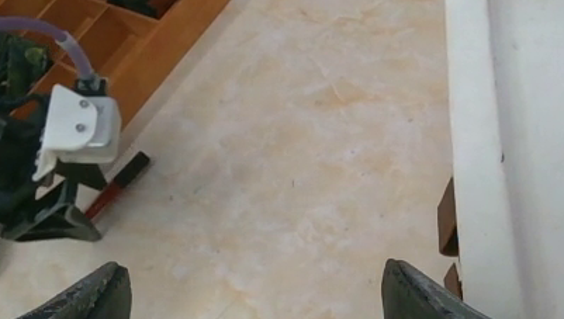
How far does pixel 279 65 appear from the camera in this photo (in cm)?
59.5

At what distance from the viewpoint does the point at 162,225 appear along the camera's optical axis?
21.19 inches

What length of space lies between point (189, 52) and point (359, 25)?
18.1cm

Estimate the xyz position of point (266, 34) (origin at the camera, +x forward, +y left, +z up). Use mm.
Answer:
(623, 16, 126)

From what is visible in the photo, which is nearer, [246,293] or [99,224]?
[246,293]

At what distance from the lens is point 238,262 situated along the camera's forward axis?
0.493m

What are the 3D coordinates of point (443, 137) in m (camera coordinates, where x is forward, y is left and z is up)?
(0.493, -0.130, 0.018)

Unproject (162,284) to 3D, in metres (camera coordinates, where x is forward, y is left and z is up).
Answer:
(0.505, 0.100, -0.105)

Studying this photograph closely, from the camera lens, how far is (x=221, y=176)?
54.5 cm

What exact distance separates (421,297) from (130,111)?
53.6 centimetres

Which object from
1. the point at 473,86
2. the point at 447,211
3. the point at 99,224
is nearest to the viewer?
the point at 473,86

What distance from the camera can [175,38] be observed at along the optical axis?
620mm

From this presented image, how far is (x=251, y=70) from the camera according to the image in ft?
1.978

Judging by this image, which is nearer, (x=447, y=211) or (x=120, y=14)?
(x=447, y=211)

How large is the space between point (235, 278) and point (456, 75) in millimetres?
316

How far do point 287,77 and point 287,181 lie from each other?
115 millimetres

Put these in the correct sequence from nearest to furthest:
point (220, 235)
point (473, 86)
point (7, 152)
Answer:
point (473, 86), point (7, 152), point (220, 235)

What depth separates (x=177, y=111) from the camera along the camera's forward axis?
0.606m

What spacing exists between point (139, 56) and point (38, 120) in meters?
0.159

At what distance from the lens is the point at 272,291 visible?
46.8 cm

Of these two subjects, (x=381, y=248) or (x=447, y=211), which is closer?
(x=447, y=211)

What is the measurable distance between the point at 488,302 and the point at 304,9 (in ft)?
1.631

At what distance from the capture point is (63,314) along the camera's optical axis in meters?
0.102
